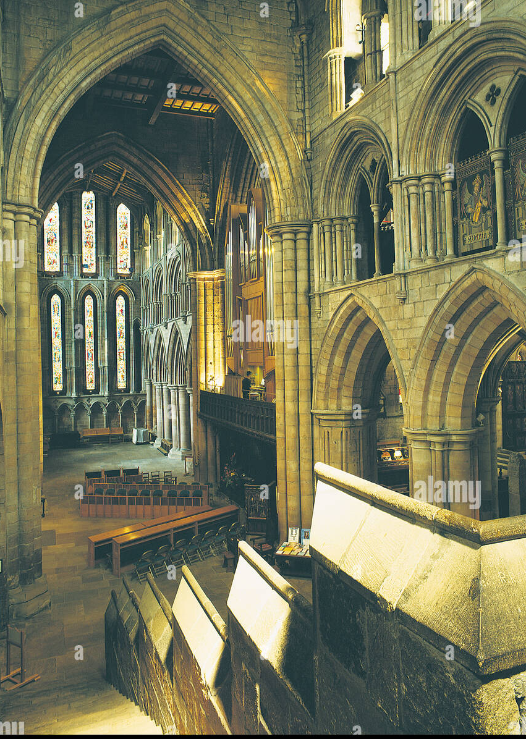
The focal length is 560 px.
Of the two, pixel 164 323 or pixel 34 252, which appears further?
pixel 164 323

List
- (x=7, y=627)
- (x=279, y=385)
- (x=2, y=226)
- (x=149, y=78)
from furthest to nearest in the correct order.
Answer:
1. (x=149, y=78)
2. (x=279, y=385)
3. (x=2, y=226)
4. (x=7, y=627)

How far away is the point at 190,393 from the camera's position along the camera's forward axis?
77.9 ft

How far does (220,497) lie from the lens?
17649 mm

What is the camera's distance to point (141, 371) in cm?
3167

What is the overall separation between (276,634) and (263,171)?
11385 mm

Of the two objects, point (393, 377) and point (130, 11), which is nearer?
point (130, 11)

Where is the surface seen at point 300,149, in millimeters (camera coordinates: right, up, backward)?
(798, 4729, -11885)

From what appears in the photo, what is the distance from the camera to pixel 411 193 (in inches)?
328

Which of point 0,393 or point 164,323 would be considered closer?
point 0,393

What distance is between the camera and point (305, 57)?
11954 millimetres

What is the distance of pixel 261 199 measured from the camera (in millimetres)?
14245

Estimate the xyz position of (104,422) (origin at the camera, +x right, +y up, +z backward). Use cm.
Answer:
(-881, -296, -3094)

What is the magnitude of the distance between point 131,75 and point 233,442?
36.4 ft

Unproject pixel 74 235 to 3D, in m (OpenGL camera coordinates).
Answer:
(-10.24, 7.31, -30.13)

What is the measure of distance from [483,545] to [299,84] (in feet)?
41.8

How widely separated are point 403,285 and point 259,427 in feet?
20.7

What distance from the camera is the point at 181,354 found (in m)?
24.9

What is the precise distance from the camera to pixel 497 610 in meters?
1.08

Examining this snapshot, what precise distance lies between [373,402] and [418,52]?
6.36m

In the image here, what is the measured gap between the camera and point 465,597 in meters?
1.12

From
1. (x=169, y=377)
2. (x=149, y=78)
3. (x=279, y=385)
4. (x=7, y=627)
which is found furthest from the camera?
(x=169, y=377)

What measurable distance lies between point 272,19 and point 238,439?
36.8ft
